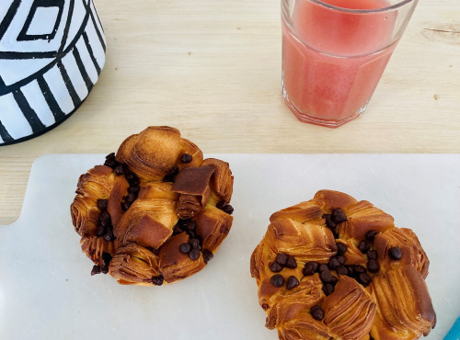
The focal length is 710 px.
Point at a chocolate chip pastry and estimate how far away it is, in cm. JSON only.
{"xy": [154, 209], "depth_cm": 43.7}
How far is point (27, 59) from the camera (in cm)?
46.1
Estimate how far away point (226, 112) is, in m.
0.544
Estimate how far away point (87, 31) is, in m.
0.503
